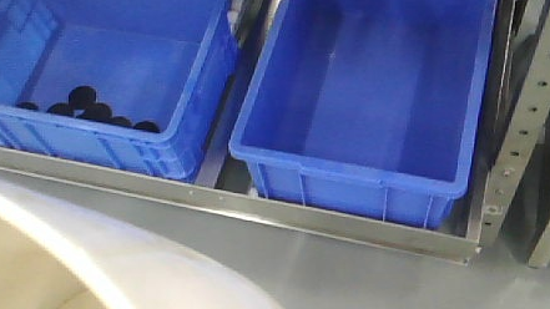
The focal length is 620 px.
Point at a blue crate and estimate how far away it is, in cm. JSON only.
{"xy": [356, 123], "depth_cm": 112.3}
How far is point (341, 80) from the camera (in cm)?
117.4
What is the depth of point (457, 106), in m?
1.146
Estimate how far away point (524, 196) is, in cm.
121.7
